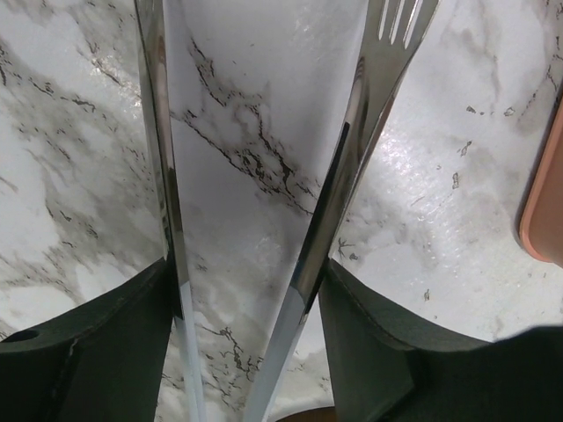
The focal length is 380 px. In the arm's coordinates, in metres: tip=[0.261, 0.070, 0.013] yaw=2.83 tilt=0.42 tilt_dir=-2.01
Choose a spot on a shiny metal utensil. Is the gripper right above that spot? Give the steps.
Shiny metal utensil: pixel (397, 18)
Spot straight below the gripper: (246, 258)
Error right in the picture ≈ 0.047 m
Error up in the picture ≈ 0.086 m
Picture right, in the arm's axes = (cos(yaw), sin(yaw)) = (cos(2.83), sin(2.83)) = (-0.952, 0.307)
Picture up, in the arm's axes = (-sin(yaw), cos(yaw)) = (-0.307, -0.952)
Move = error right × picture right + error up × picture up = 0.047 × (-0.952, 0.307) + 0.086 × (-0.307, -0.952) = (-0.071, -0.067) m
Target = tip + move = (0.261, 0.070) + (-0.071, -0.067) = (0.190, 0.003) m
Length of the move = √((-0.071)² + (-0.067)²) = 0.098 m
Lined up (within 0.02 m)? 0.098 ≥ 0.02, so no
